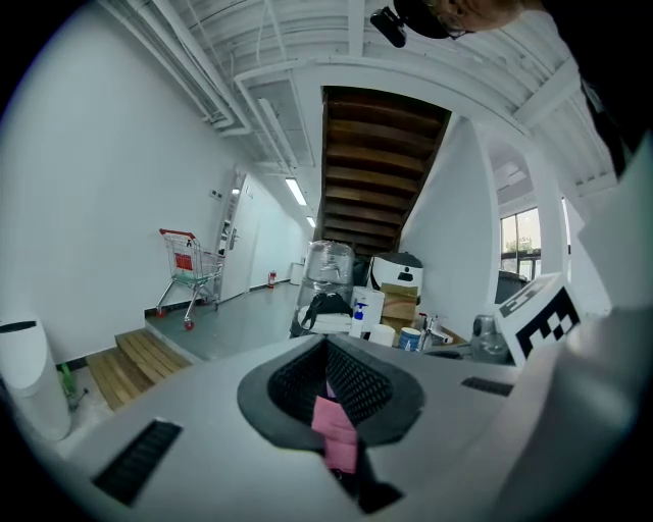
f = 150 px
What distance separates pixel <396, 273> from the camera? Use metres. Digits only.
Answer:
1.431
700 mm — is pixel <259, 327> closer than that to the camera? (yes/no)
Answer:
no
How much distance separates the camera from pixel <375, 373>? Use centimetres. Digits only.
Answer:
5.9
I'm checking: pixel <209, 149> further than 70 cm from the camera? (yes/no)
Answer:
yes
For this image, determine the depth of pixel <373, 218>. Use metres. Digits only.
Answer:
2.155
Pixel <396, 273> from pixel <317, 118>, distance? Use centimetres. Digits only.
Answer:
183.2
